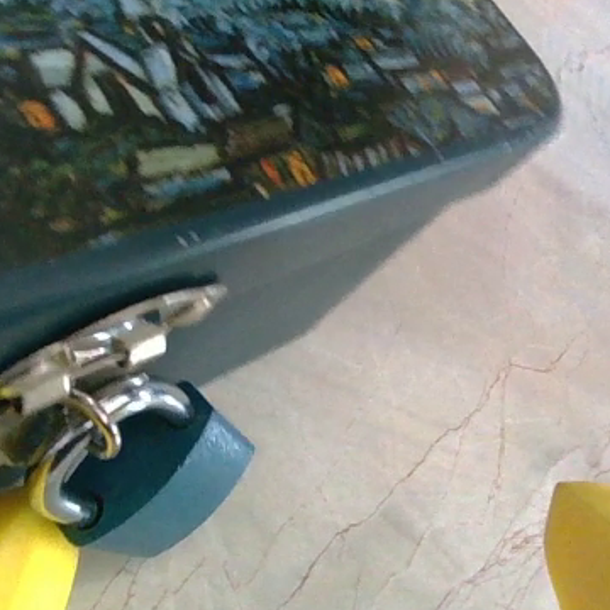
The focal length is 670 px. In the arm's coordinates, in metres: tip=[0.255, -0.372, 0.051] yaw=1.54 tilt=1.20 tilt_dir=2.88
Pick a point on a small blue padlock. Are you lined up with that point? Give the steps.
Small blue padlock: at (155, 470)
Where the gripper would land if it went straight down: (216, 575)
Offset right in the image ≈ -0.023 m
Offset up in the image ≈ 0.003 m
Image right, in the arm's axes = (cos(yaw), sin(yaw)) = (cos(1.54), sin(1.54)) = (0.031, 1.000)
Image up, in the arm's axes = (-sin(yaw), cos(yaw)) = (-1.000, 0.031)
Move = offset right × image right + offset up × image up = -0.023 × (0.031, 1.000) + 0.003 × (-1.000, 0.031) = (-0.004, -0.023) m
Goal = tip + move = (0.255, -0.372) + (-0.004, -0.023) = (0.251, -0.395) m
Distance to move = √((-0.004)² + (-0.023)²) = 0.023 m
Lined up (within 0.02 m)? 0.023 ≥ 0.02, so no
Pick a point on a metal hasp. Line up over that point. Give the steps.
Metal hasp: at (95, 349)
Where the gripper would land if it went straight down: (216, 575)
Offset right in the image ≈ -0.038 m
Offset up in the image ≈ 0.003 m
Image right, in the arm's axes = (cos(yaw), sin(yaw)) = (cos(1.54), sin(1.54)) = (0.031, 1.000)
Image up, in the arm's axes = (-sin(yaw), cos(yaw)) = (-1.000, 0.031)
Move = offset right × image right + offset up × image up = -0.038 × (0.031, 1.000) + 0.003 × (-1.000, 0.031) = (-0.004, -0.038) m
Goal = tip + move = (0.255, -0.372) + (-0.004, -0.038) = (0.251, -0.410) m
Distance to move = √((-0.004)² + (-0.038)²) = 0.038 m
Already lined up (within 0.02 m)? 0.038 ≥ 0.02, so no
